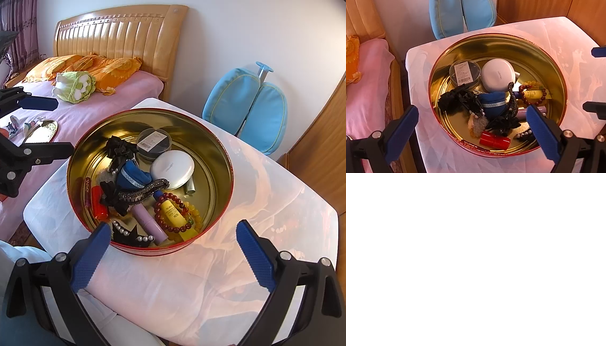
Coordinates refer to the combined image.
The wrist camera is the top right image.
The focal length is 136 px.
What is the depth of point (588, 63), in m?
0.360
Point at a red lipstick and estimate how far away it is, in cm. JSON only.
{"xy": [495, 140], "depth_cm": 21.3}
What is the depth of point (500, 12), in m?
1.245
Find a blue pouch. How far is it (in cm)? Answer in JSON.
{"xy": [493, 102], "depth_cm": 23.6}
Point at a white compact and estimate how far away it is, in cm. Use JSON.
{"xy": [499, 75], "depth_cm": 29.5}
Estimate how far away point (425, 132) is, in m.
0.251
